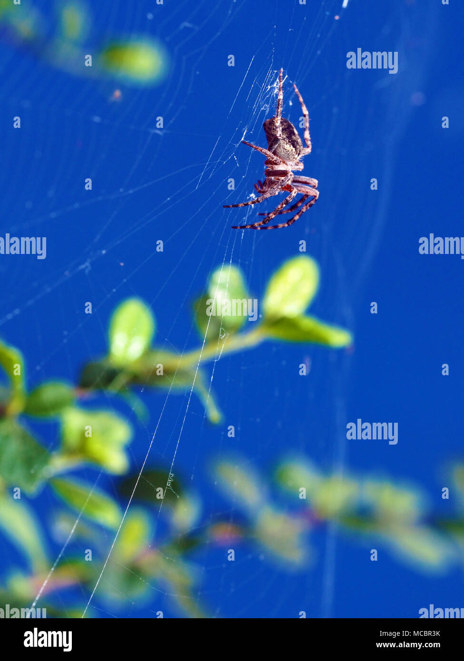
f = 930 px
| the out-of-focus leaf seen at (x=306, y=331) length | 0.7 inches |
